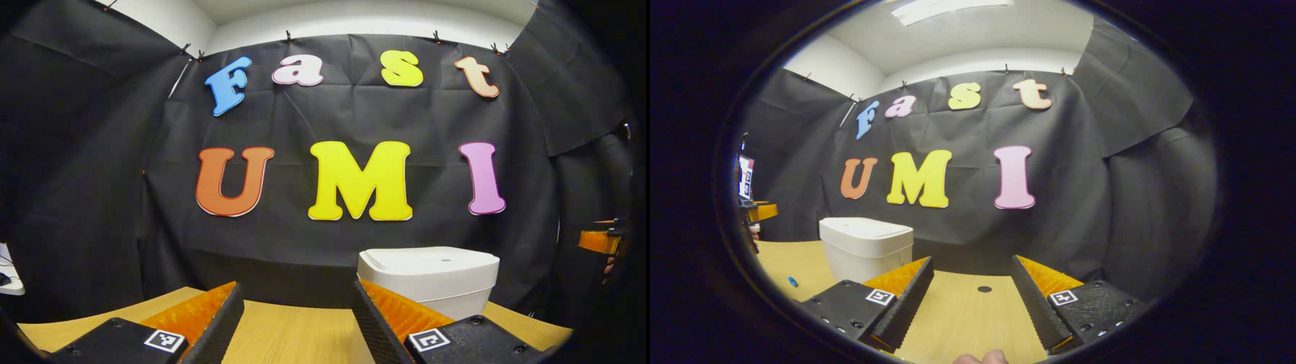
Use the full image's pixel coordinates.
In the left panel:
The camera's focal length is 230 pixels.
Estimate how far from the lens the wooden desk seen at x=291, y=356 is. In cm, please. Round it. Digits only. 33
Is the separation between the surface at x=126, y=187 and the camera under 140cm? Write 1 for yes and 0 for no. 1
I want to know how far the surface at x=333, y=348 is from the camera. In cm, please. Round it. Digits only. 36
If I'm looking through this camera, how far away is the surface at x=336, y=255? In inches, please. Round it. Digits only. 25
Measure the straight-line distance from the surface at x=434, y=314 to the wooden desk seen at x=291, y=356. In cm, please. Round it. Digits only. 41
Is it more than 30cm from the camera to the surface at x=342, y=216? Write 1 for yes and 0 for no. 1
